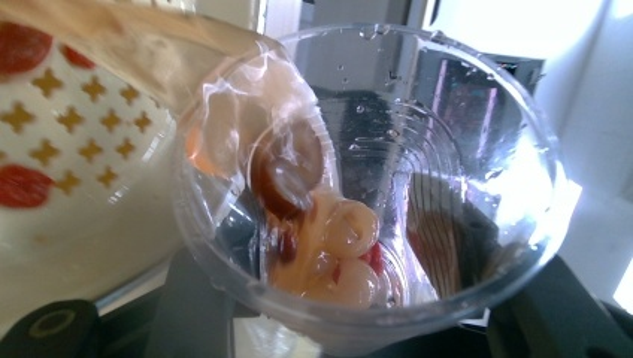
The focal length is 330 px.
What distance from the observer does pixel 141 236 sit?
10.52 inches

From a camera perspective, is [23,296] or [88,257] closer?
[23,296]

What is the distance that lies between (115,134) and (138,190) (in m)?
0.049

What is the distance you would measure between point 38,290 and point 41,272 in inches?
0.45

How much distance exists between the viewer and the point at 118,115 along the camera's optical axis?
8.83 inches

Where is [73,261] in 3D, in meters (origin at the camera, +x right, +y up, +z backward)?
(-0.163, -0.056, -0.218)

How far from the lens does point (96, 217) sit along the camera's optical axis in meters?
0.226

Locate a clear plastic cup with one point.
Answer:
(373,179)

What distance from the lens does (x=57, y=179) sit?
19.5 cm

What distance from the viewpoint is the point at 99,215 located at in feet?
0.748

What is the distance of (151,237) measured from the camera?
27.8 centimetres

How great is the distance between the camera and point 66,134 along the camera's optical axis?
194mm

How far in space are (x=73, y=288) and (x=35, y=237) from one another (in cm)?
5.1

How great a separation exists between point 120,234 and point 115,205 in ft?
0.084

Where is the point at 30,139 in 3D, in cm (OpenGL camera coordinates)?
(-15.7, 2.2, -17.7)

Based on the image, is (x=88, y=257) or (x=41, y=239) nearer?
(x=41, y=239)

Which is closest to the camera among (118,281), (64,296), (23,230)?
(23,230)

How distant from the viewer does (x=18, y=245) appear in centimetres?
18.3
